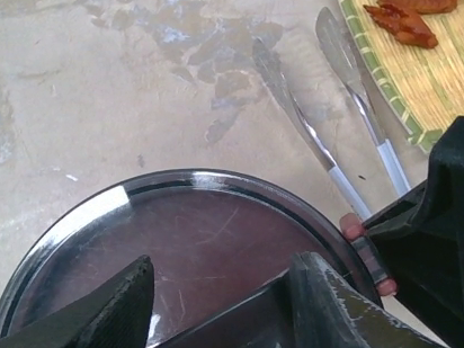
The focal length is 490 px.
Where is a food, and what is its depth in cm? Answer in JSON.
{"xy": [399, 21], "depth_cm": 38.2}
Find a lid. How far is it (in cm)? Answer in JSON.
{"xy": [220, 228], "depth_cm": 17.8}
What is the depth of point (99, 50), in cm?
38.9
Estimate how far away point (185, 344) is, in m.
0.134
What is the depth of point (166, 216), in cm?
17.9
